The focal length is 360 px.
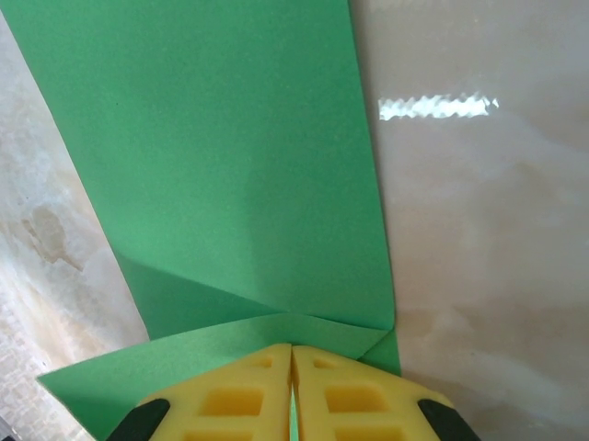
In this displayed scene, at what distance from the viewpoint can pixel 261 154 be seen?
7.5 centimetres

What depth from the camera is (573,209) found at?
0.05m

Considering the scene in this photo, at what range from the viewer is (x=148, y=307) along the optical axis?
124 mm

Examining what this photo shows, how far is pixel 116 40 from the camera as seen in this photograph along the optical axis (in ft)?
0.28

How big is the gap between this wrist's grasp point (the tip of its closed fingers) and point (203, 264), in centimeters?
3.6

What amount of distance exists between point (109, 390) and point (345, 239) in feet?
0.34

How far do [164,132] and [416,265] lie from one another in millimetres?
66

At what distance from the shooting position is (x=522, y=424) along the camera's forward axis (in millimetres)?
65

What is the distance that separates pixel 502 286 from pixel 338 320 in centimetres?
3.4

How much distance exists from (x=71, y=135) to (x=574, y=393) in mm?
139

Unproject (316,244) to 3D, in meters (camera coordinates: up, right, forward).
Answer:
(-0.004, 0.004, 0.076)

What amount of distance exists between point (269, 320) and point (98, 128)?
0.07 metres

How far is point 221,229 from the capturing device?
3.54 inches

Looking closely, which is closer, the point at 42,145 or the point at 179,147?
the point at 179,147

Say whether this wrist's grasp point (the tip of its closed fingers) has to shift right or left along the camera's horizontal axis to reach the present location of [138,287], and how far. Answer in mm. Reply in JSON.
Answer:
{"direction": "left", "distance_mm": 54}

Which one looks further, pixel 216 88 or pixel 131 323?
pixel 131 323

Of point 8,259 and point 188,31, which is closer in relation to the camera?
point 188,31

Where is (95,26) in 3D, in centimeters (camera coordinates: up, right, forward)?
(4.9, -4.9, 8.8)

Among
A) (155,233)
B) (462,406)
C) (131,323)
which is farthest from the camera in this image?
(131,323)

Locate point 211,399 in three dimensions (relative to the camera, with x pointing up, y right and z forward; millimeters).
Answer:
(-33, -16, 68)

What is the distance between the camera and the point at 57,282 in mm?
165

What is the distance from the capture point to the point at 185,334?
0.357 ft

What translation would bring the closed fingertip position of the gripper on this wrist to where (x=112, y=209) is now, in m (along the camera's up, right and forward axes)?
(0.040, -0.058, 0.021)

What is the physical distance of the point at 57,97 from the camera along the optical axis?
10.9 cm

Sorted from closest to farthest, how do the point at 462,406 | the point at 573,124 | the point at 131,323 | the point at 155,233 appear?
the point at 573,124, the point at 462,406, the point at 155,233, the point at 131,323

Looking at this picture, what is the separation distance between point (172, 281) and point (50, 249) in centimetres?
8.2

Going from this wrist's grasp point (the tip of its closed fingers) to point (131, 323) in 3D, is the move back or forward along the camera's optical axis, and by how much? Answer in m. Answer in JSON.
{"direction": "forward", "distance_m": 0.044}
